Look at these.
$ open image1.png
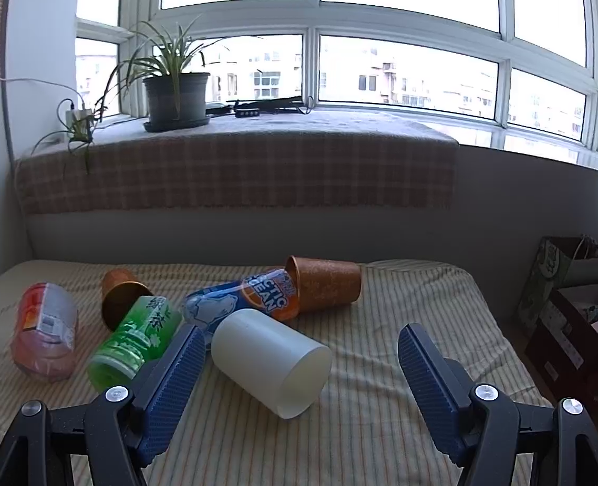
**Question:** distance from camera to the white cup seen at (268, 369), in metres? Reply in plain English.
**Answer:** As far as I can tell, the white cup seen at (268, 369) is 0.24 m from the camera.

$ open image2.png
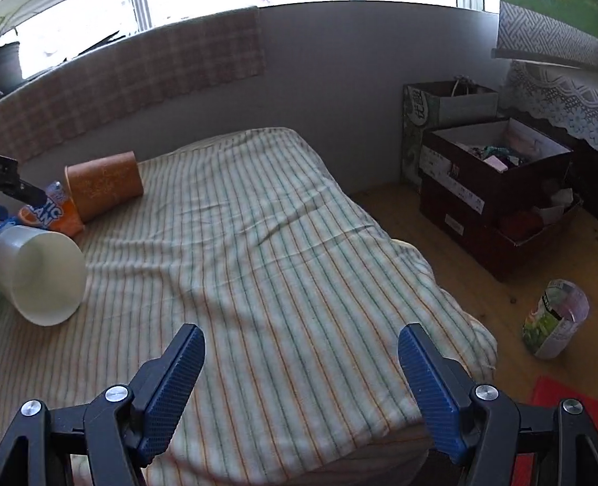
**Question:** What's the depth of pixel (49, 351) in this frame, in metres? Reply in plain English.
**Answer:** The picture puts pixel (49, 351) at a depth of 0.19 m.

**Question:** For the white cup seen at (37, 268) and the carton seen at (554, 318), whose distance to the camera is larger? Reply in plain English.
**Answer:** Depth comparison of the white cup seen at (37, 268) and the carton seen at (554, 318): the farther is the carton.

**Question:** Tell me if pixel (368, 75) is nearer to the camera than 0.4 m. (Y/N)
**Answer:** N.

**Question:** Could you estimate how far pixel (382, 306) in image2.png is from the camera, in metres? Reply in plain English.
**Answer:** The distance from the camera to pixel (382, 306) in image2.png comes out to 0.19 m.

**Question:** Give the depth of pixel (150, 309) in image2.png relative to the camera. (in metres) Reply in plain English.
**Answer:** The depth of pixel (150, 309) in image2.png is 0.21 m.

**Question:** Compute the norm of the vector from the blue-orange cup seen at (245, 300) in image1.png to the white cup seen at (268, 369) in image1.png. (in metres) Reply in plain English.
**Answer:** A straight line from the blue-orange cup seen at (245, 300) in image1.png to the white cup seen at (268, 369) in image1.png would be 0.11 m long.

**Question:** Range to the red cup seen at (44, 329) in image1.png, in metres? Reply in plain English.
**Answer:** The camera is separated from the red cup seen at (44, 329) in image1.png by 0.25 m.

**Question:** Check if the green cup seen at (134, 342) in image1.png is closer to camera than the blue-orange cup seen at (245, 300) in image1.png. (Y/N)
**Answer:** Y.

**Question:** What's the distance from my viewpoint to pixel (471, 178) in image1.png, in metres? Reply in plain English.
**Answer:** The range from the camera to pixel (471, 178) in image1.png is 0.55 m.

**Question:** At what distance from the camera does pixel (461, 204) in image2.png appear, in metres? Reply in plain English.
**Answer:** The range from the camera to pixel (461, 204) in image2.png is 0.51 m.

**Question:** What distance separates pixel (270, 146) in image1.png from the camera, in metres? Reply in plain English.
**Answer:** Pixel (270, 146) in image1.png sits 0.52 m from the camera.

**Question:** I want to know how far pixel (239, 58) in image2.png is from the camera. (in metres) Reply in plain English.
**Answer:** In camera coordinates, pixel (239, 58) in image2.png has a depth of 0.47 m.

